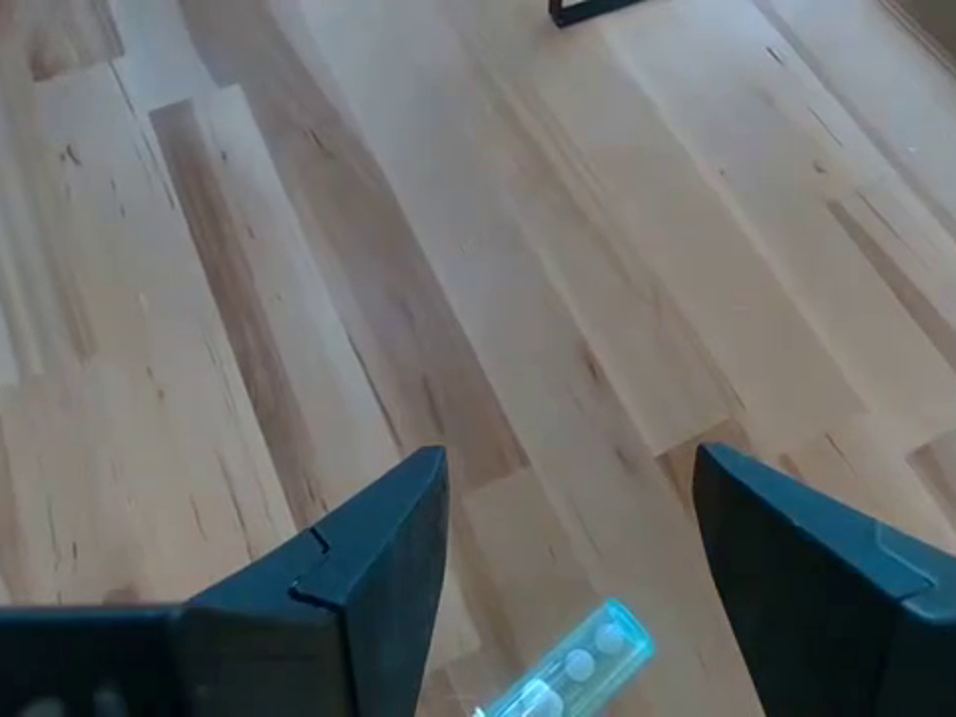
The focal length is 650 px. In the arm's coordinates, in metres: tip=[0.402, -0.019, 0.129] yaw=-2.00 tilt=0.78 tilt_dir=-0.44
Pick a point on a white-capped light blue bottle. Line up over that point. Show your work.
White-capped light blue bottle: at (602, 654)
Spot straight below the gripper: (547, 565)
Error right in the picture: about 0.018 m
Error up in the picture: about -0.030 m
Picture right, in the arm's axes = (cos(yaw), sin(yaw)) = (cos(-2.00), sin(-2.00)) = (-0.416, -0.909)
Picture up, in the arm's axes = (-sin(yaw), cos(yaw)) = (0.909, -0.416)
Move = error right * picture right + error up * picture up = 0.018 * (-0.416, -0.909) + (-0.030) * (0.909, -0.416) = (-0.035, -0.004) m
Goal = tip + move = (0.402, -0.019) + (-0.035, -0.004) = (0.367, -0.023) m
Distance to move = sqrt((-0.035)^2 + (-0.004)^2) = 0.035 m
Lined up to begin with (within 0.02 m)? 0.035 >= 0.02, so no
